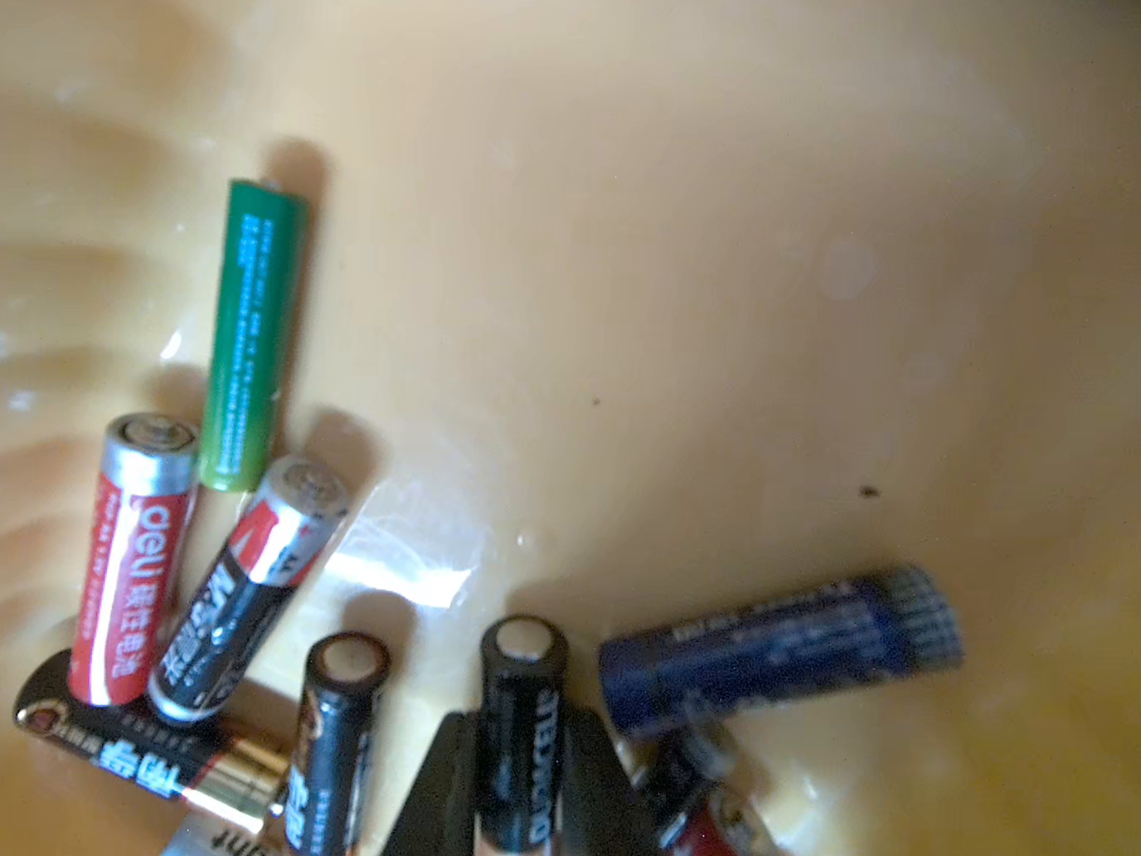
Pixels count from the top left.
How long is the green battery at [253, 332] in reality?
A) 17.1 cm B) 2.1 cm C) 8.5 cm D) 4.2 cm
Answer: D
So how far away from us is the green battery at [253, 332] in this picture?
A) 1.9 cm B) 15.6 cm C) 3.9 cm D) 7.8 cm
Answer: D
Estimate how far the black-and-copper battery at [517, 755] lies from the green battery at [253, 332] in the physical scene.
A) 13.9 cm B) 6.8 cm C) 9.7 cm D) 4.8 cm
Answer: B
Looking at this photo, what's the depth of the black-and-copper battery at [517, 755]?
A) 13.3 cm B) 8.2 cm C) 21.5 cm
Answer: B
